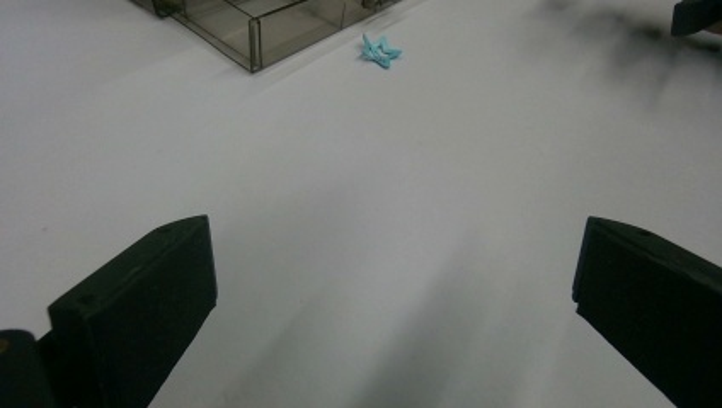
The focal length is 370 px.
Question: The smoky drawer box seen at 256,29 from pixel 194,157, distance? No need to be exact.
Answer: 7cm

Question: How far into the scene is the smoky drawer box seen at 256,29, counting from the camera? No need to be exact.
Answer: 19cm

Question: In this image, is pixel 33,158 over 6cm away from the camera? Write 1 for yes and 0 for no.
Answer: 1

Question: So is pixel 194,157 further from the camera than 26cm, would you say? Write 1 for yes and 0 for no.
Answer: 0

